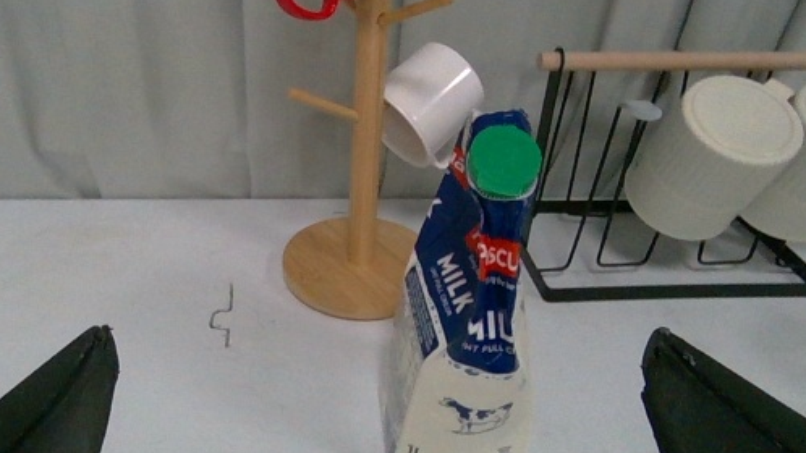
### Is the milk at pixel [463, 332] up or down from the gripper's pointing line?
Down.

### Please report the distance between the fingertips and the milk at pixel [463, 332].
20.4 centimeters.

